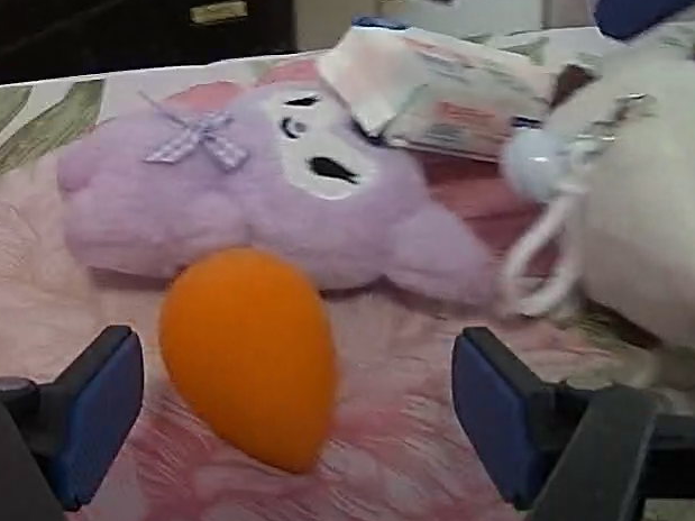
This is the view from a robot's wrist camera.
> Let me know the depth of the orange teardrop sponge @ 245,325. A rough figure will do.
18 centimetres.
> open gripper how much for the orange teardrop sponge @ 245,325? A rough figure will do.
4 centimetres.
